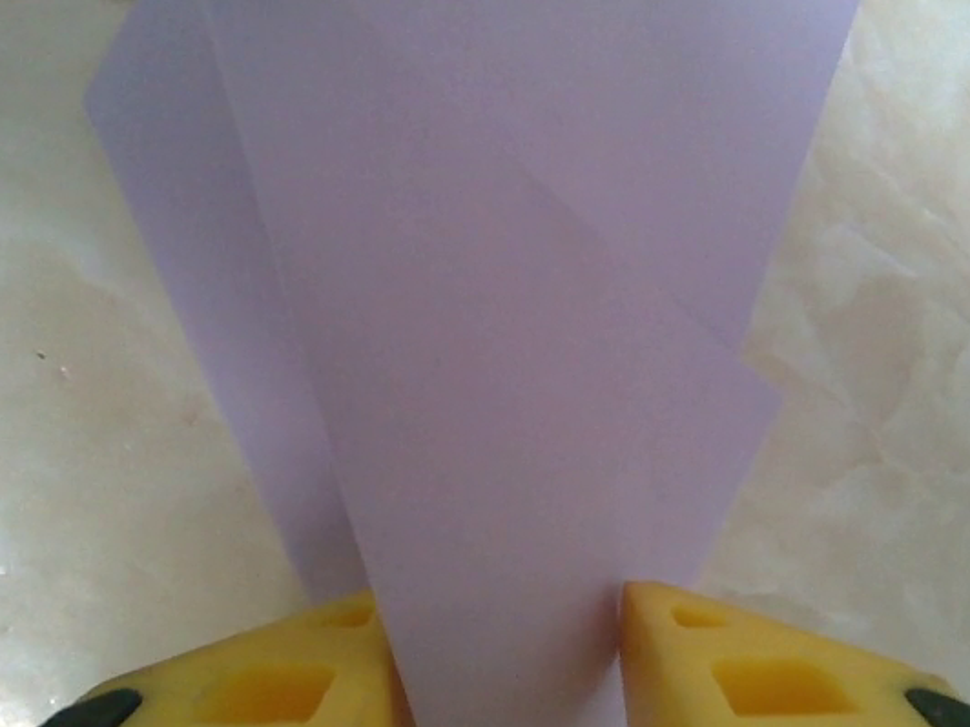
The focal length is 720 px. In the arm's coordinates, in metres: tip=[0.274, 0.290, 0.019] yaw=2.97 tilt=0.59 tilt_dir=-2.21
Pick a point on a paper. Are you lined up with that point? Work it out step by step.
Paper: pixel (159, 110)
Going straight down, the gripper lands at: (526, 617)
Error right in the picture ≈ -0.047 m
Error up in the picture ≈ 0.066 m
Picture right, in the arm's axes = (cos(yaw), sin(yaw)) = (cos(2.97), sin(2.97)) = (-0.985, 0.171)
Picture up, in the arm's axes = (-sin(yaw), cos(yaw)) = (-0.171, -0.985)
Move = error right * picture right + error up * picture up = -0.047 * (-0.985, 0.171) + 0.066 * (-0.171, -0.985) = (0.035, -0.073) m
New position = tip + move = (0.274, 0.290) + (0.035, -0.073) = (0.309, 0.217) m
Distance to move = sqrt(0.035^2 + (-0.073)^2) = 0.081 m
Lined up (within 0.02 m)? 0.081 >= 0.02, so no
